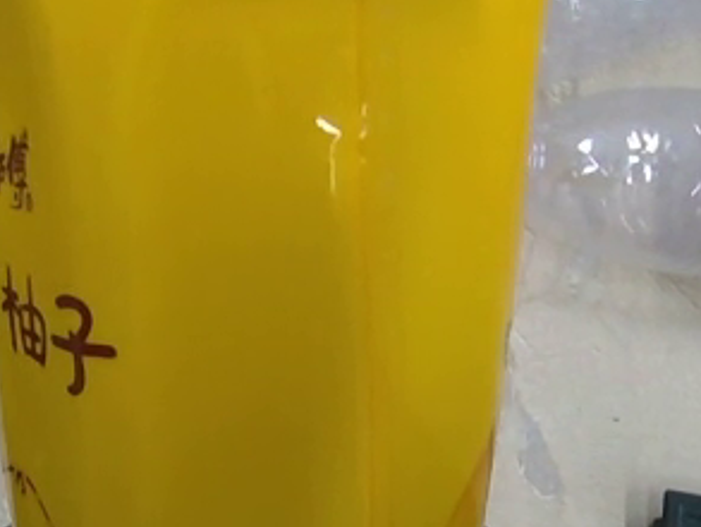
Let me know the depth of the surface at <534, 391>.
roughly 34.3 cm
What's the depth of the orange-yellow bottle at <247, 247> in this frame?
roughly 6.1 cm
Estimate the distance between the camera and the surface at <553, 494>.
roughly 33.4 cm
